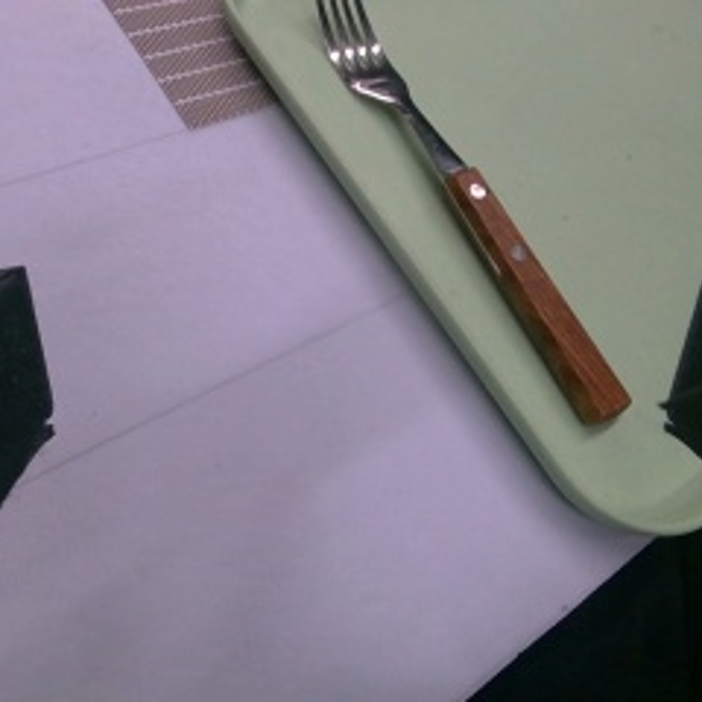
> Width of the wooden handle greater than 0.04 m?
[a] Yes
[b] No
b
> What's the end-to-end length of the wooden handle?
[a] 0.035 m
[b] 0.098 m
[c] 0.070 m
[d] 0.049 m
b
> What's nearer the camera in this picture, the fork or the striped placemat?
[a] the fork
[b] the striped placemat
a
